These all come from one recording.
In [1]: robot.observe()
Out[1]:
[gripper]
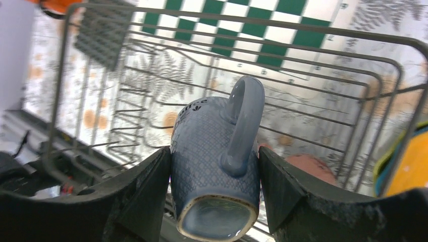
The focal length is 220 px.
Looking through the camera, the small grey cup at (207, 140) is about 5.1 inches away.
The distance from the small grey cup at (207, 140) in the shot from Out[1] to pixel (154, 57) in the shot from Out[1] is 11.6 inches.
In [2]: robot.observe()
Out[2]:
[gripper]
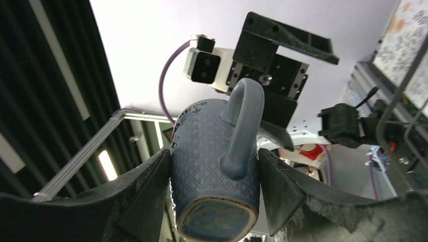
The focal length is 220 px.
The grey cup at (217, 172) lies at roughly 4.6 inches from the camera.
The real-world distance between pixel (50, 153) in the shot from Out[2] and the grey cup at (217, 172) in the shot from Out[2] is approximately 110.9 inches.
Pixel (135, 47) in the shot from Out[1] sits 15.5 inches from the camera.
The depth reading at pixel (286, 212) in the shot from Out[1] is 3.5 inches.
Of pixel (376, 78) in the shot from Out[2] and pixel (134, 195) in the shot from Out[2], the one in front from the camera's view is pixel (134, 195) in the shot from Out[2].
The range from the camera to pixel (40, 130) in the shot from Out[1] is 21.0 inches.
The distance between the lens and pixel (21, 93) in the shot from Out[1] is 24.7 inches.
